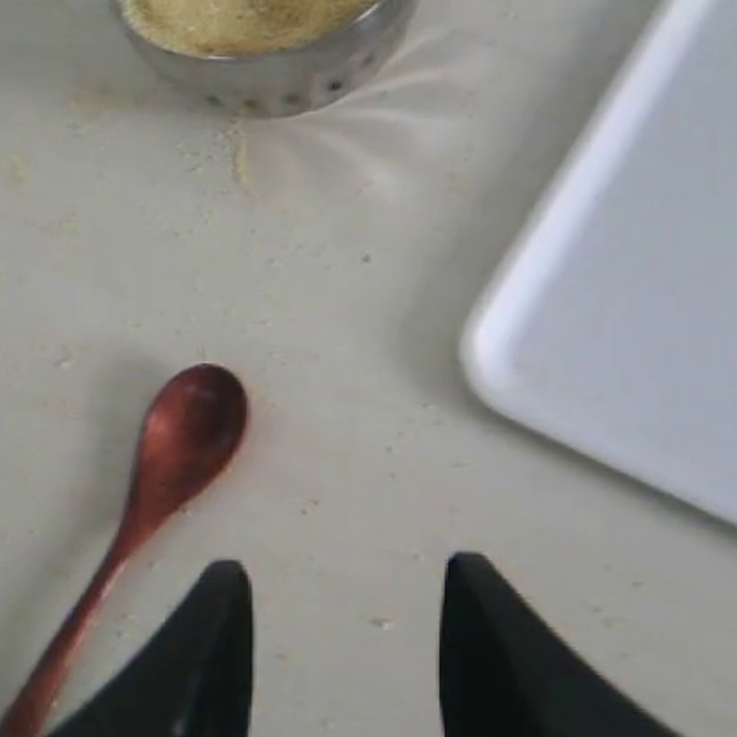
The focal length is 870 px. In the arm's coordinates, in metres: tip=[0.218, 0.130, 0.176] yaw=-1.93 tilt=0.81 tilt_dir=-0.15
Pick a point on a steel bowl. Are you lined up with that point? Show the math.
Steel bowl: at (300, 78)
Where the gripper would land if lowered straight down: (449, 718)
Gap right in the picture: about -0.047 m
Gap up in the picture: about 0.236 m
Picture right, in the arm's axes = (cos(yaw), sin(yaw)) = (cos(-1.93), sin(-1.93)) = (-0.352, -0.936)
Picture up, in the arm's axes = (-sin(yaw), cos(yaw)) = (0.936, -0.352)
Move = gap right * picture right + gap up * picture up = -0.047 * (-0.352, -0.936) + 0.236 * (0.936, -0.352) = (0.237, -0.039) m
New position = tip + move = (0.218, 0.130) + (0.237, -0.039) = (0.455, 0.091) m
Length of the move = sqrt(0.237^2 + (-0.039)^2) = 0.240 m
Lined up (within 0.02 m)? 0.240 >= 0.02, so no
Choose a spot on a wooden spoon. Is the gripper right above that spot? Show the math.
Wooden spoon: at (193, 427)
Where the gripper would land if lowered straight down: (449, 718)
Gap right in the picture: about -0.094 m
Gap up in the picture: about 0.105 m
Picture right, in the arm's axes = (cos(yaw), sin(yaw)) = (cos(-1.93), sin(-1.93)) = (-0.352, -0.936)
Picture up, in the arm's axes = (-sin(yaw), cos(yaw)) = (0.936, -0.352)
Move = gap right * picture right + gap up * picture up = -0.094 * (-0.352, -0.936) + 0.105 * (0.936, -0.352) = (0.131, 0.051) m
New position = tip + move = (0.218, 0.130) + (0.131, 0.051) = (0.349, 0.181) m
Length of the move = sqrt(0.131^2 + 0.051^2) = 0.141 m
Lined up (within 0.02 m)? 0.141 >= 0.02, so no
